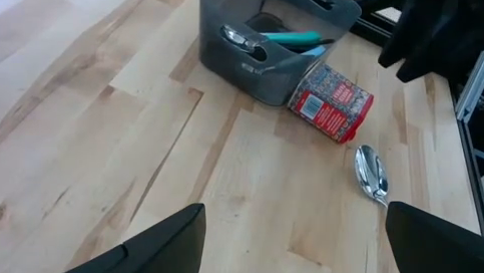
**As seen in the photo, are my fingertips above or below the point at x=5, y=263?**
above

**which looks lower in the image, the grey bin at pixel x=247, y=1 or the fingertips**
the fingertips

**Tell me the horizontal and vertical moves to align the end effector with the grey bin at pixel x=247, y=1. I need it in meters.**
left: 0.042, up: 0.108

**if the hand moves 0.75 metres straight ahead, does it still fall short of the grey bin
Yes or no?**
no

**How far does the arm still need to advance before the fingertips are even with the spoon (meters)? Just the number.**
0.242

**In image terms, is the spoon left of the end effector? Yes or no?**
no

